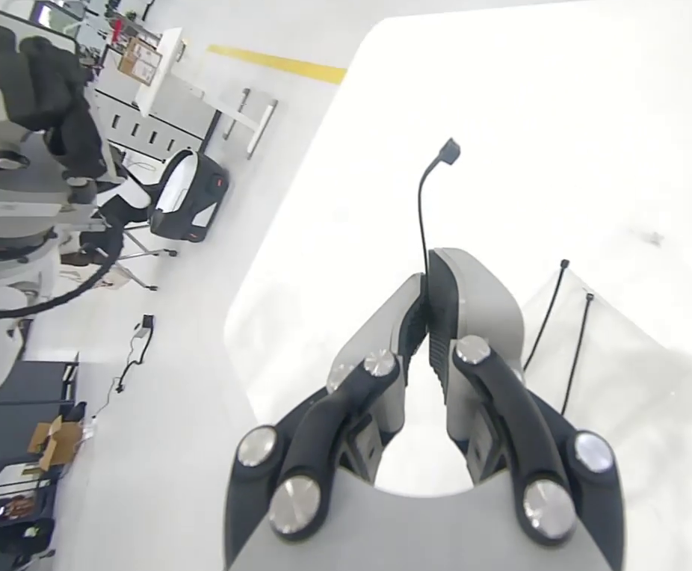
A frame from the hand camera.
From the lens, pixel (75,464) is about 428.8 centimetres away.
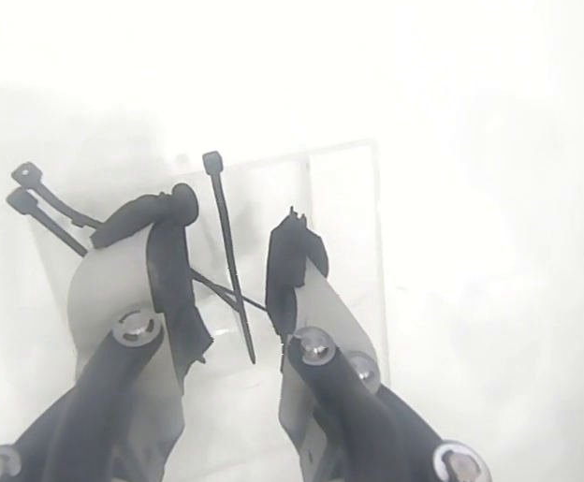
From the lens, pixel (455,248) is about 19.7 centimetres away.
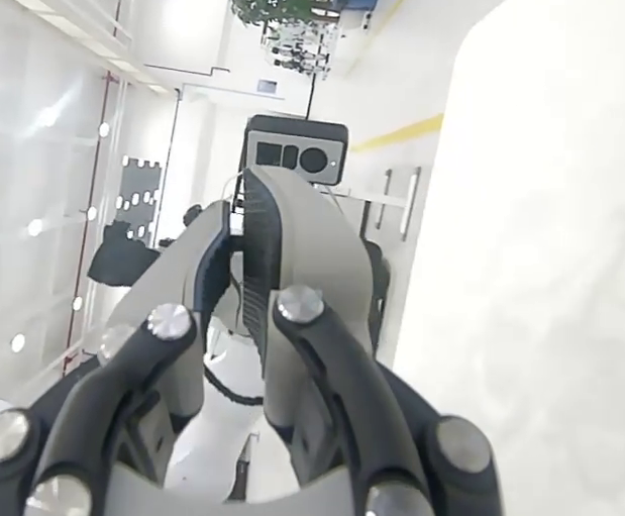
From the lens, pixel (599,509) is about 34.9 centimetres away.
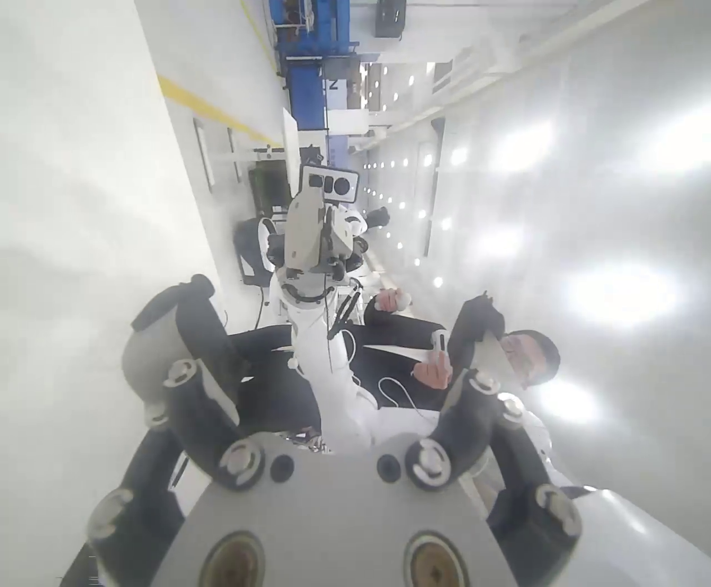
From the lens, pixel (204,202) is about 186.5 centimetres away.
